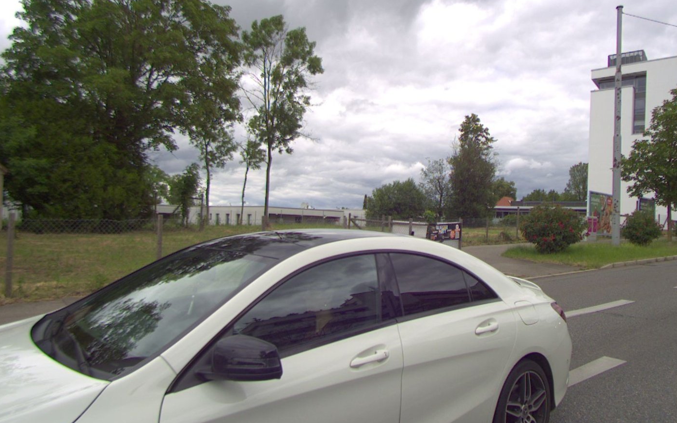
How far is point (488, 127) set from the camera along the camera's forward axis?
63035 mm

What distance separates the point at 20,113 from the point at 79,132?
2.26m

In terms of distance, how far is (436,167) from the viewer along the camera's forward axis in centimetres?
5934

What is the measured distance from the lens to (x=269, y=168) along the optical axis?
33.6 m

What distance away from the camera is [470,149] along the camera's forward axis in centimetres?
5830

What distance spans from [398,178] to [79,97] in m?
38.3

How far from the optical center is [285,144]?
3201 centimetres

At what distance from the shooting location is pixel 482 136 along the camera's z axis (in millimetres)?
61088

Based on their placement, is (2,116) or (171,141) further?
(171,141)

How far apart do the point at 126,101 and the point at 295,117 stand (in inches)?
440

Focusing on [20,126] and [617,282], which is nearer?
[617,282]

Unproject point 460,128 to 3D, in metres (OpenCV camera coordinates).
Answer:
(16.50, -10.75, 63.92)

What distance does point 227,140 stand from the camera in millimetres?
38912

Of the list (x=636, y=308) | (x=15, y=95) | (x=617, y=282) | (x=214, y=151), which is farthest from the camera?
(x=214, y=151)

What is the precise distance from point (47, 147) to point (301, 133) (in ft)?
49.4

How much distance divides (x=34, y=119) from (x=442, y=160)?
152 feet

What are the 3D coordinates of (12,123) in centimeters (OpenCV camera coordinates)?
(-1326, -345, 2047)

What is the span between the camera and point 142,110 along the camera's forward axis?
24.9 m

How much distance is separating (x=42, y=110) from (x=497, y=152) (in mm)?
54678

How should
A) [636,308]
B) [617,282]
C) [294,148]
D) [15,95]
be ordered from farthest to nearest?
[294,148]
[15,95]
[617,282]
[636,308]

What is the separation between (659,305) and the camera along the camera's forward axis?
8231mm

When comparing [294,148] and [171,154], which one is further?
[294,148]

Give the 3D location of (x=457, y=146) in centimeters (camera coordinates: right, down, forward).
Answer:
(1533, -801, 6091)
